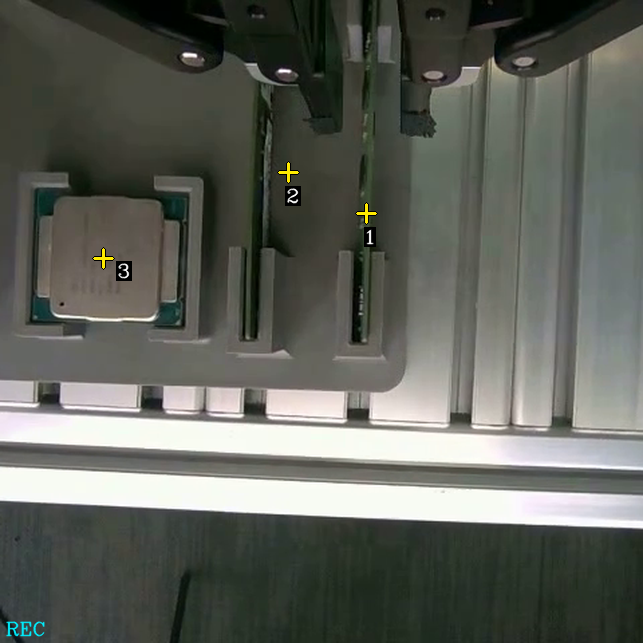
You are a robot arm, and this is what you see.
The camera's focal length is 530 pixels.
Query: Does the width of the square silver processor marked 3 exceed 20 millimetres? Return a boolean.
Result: true
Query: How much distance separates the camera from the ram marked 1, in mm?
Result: 175
